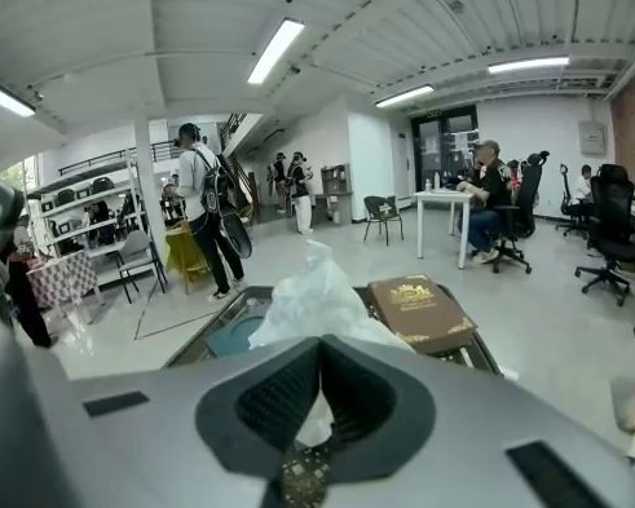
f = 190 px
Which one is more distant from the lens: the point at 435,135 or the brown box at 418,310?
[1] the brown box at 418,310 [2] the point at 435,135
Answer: [2] the point at 435,135
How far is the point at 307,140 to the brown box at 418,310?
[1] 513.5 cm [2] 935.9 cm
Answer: [1] 513.5 cm
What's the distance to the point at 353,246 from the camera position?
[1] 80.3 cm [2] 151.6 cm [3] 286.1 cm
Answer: [3] 286.1 cm
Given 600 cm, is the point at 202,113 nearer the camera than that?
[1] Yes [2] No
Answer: [1] Yes
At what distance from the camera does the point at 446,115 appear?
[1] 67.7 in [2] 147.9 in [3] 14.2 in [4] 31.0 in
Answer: [2] 147.9 in
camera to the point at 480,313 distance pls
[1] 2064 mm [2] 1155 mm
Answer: [2] 1155 mm
